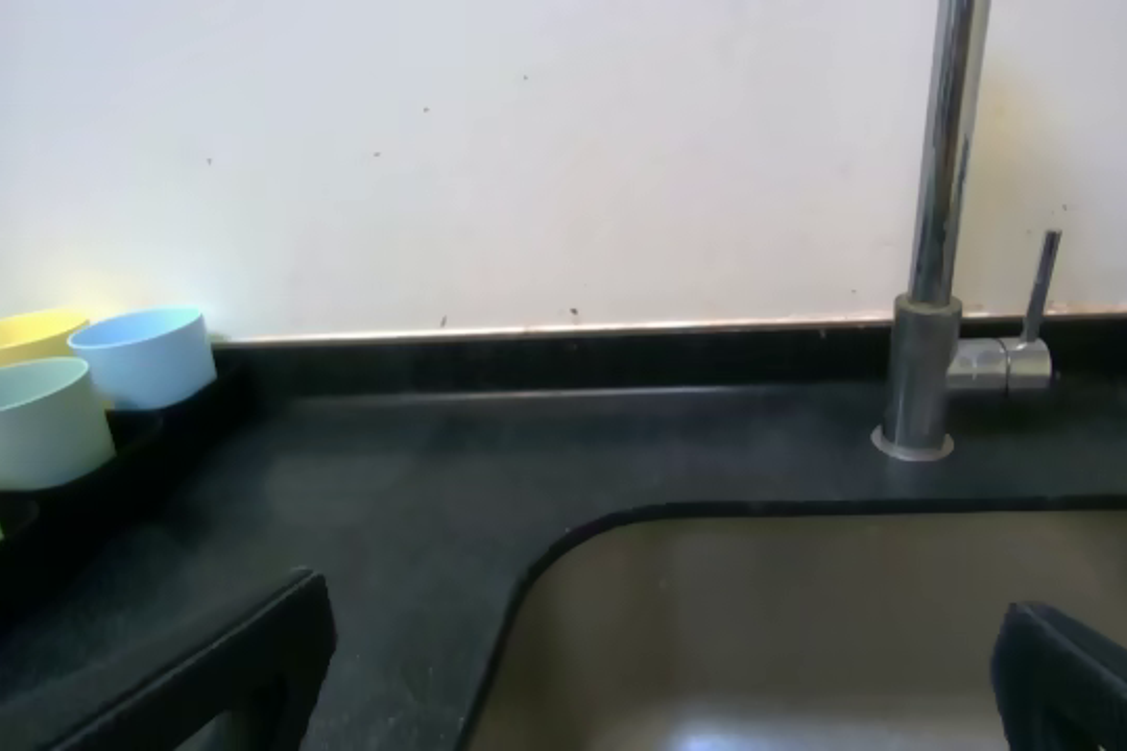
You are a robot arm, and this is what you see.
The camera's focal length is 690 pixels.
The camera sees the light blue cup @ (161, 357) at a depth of four hundred forty-seven millimetres.
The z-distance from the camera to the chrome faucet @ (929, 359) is three hundred ninety millimetres.
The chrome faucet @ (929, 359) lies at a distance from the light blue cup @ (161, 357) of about four hundred eighty-six millimetres.
